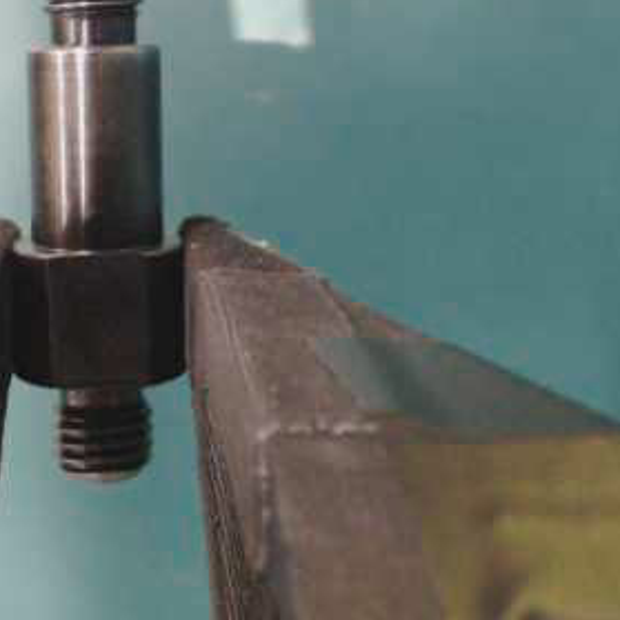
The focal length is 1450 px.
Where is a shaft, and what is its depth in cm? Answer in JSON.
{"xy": [94, 141], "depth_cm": 15.4}
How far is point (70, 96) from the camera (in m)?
0.154
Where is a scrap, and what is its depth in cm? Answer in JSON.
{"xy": [272, 5], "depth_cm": 24.8}
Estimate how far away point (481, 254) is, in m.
0.234
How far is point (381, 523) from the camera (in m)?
0.073
